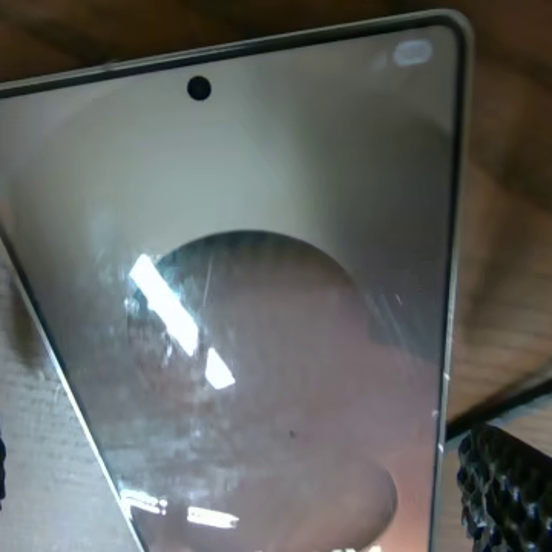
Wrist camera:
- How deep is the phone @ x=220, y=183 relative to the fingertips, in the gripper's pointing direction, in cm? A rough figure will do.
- 1 centimetre.
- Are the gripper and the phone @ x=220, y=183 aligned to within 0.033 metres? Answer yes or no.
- No.
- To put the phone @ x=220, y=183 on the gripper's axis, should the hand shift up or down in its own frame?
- Move the gripper up.
